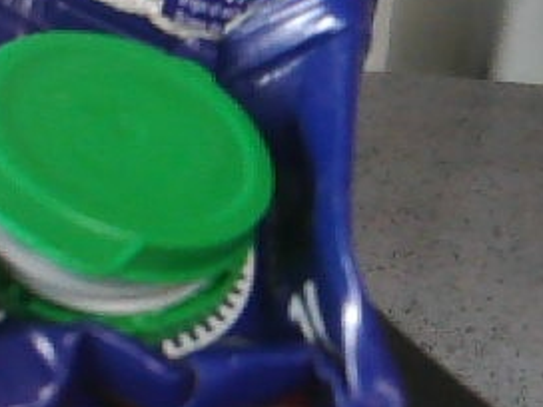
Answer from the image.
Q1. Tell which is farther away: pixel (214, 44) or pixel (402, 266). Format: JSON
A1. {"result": "pixel (402, 266)"}

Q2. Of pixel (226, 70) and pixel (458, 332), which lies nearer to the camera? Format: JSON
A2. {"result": "pixel (226, 70)"}

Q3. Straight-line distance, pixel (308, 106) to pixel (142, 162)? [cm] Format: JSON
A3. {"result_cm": 1.8}

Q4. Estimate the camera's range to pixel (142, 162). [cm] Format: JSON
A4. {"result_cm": 8.3}

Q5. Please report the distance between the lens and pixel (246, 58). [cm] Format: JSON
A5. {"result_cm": 9.9}

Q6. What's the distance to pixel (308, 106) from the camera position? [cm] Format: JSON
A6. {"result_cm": 9.3}

